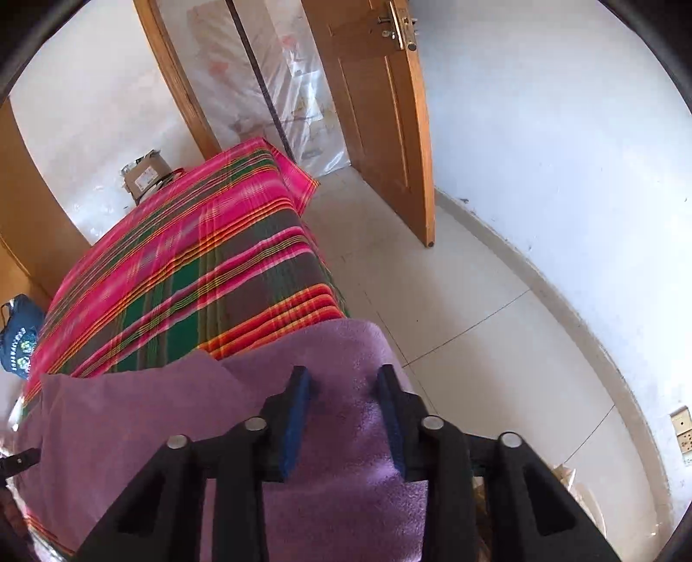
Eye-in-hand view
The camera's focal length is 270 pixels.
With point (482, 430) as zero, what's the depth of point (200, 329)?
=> -0.491 m
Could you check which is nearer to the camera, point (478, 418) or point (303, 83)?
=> point (478, 418)
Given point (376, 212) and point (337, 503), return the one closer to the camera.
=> point (337, 503)
